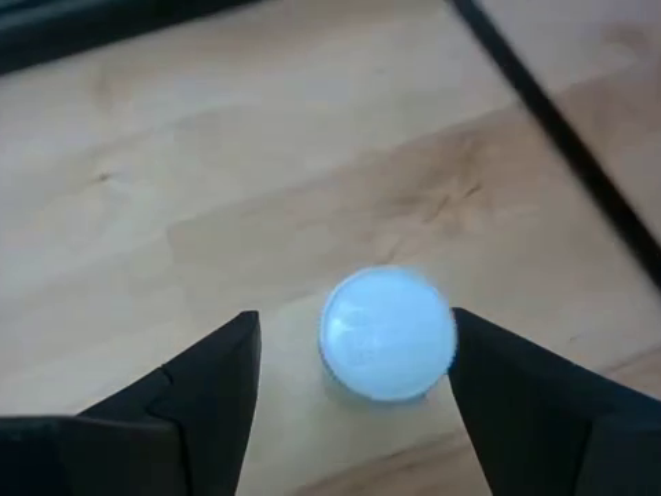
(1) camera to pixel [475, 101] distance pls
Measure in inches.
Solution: 7.2
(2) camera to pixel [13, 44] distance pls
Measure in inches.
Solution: 6.9
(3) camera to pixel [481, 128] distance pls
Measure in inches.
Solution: 7.0
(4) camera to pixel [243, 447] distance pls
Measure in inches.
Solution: 3.5
